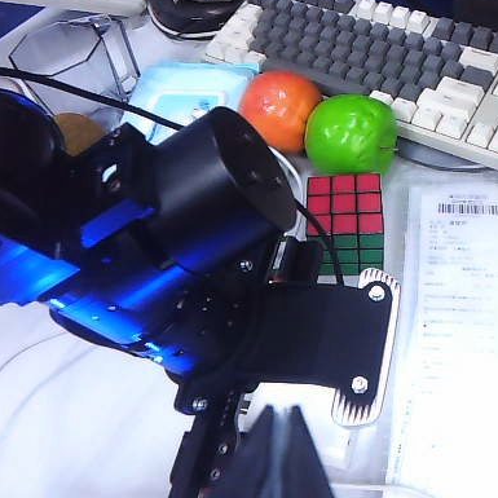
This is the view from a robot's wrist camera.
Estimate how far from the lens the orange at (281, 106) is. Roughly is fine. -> 0.51 m.
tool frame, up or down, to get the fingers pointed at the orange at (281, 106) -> Down.
